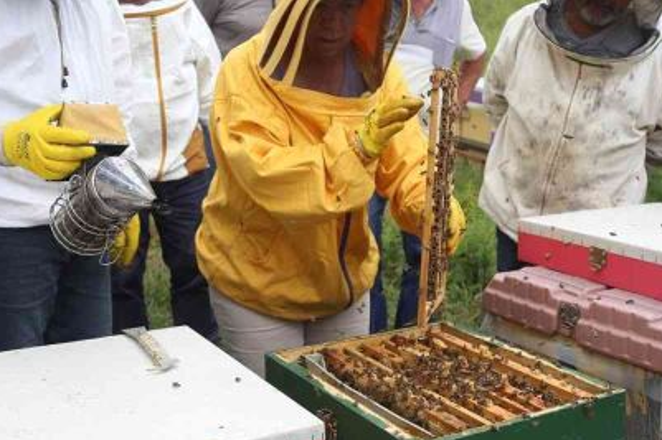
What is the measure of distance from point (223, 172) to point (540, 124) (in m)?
1.29

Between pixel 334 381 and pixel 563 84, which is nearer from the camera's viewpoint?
pixel 334 381

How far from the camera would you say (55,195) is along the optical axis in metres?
2.40

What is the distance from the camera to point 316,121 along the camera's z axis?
2741 mm

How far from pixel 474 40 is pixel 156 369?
3.39 meters

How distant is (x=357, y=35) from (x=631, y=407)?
1256 mm

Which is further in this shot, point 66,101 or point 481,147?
point 481,147

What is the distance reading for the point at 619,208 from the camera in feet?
10.4

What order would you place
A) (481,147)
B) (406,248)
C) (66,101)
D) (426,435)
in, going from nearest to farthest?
(426,435), (66,101), (406,248), (481,147)

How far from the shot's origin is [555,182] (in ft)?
11.9

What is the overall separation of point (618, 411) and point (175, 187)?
249 centimetres

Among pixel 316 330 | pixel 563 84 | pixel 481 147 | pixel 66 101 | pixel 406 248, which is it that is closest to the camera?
pixel 66 101

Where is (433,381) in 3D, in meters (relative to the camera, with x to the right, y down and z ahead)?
(0.23, 0.35, 2.30)

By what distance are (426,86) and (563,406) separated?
252 cm

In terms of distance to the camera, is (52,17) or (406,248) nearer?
(52,17)

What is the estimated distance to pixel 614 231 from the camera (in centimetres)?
277

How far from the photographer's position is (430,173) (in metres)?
2.48

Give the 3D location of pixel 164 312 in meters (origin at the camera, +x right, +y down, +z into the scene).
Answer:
(-0.81, 0.45, 5.06)

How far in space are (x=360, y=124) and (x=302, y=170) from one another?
273 mm

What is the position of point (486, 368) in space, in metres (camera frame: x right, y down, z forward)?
(0.36, 0.34, 2.39)

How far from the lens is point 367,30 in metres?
2.95

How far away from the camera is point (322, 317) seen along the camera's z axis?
290cm

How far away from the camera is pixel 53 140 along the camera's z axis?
82.0 inches
